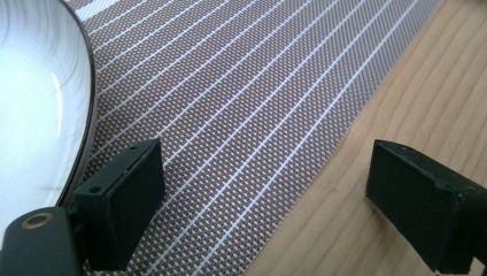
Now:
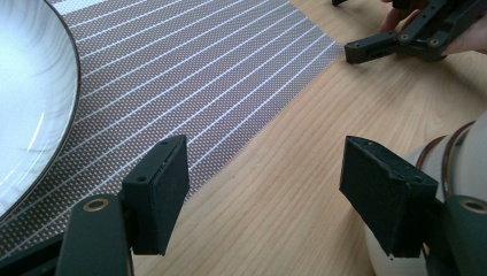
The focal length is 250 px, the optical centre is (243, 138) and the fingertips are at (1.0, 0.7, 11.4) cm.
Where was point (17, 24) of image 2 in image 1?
[34, 35]
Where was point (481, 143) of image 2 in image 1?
out of view
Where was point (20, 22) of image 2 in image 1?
[36, 33]
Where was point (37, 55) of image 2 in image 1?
[53, 71]
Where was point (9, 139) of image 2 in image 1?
[26, 178]
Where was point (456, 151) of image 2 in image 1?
out of view
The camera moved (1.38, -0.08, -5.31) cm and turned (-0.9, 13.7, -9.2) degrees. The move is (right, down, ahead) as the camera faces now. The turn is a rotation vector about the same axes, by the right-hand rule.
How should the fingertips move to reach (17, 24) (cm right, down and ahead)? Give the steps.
Same point in image 1: (34, 35)
Lens distortion: small
With the camera's turn undone = (34, 35) rotated by (0.9, -13.7, 9.2) degrees = (-70, -47)
Shift in x = -70 - 17 = -87 px
Pixels from centre = -70 - 243 = -313 px
Depth = (focal length * move right - pixels from centre * move ahead) / shift = (250 * 1.38 - (-313) * (-5.31)) / (-87) = (345 - 1662.03) / (-87) = -1317.03 / (-87) = 15.1 cm
Right of the camera = (x - centre x) * depth / focal length = (17 - 243) * 15.1 / 250 = -13.7 cm
Down from the camera = (y - centre y) * depth / focal length = (24 - 138) * 15.1 / 250 = -6.9 cm
From the fingertips = (right, down, depth) - fingertips = (-13.7, -6.9, 15.1) - (1.0, 0.7, 11.4) = (-14.7, -7.6, 3.7) cm
Would closing now pinch that exact spot? no
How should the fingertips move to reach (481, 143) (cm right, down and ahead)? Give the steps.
Same point in image 1: out of view, so can't triangulate
Estimated depth: about 9.4 cm
Right of the camera = (x - centre x) * depth / focal length = (481 - 243) * 9.4 / 250 = 8.9 cm
Down from the camera = (y - centre y) * depth / focal length = (143 - 138) * 9.4 / 250 = 0.2 cm
From the fingertips = (right, down, depth) - fingertips = (8.9, 0.2, 9.4) - (1.0, 0.7, 11.4) = (7.9, -0.5, -2.0) cm
Would closing now pinch that exact spot? no
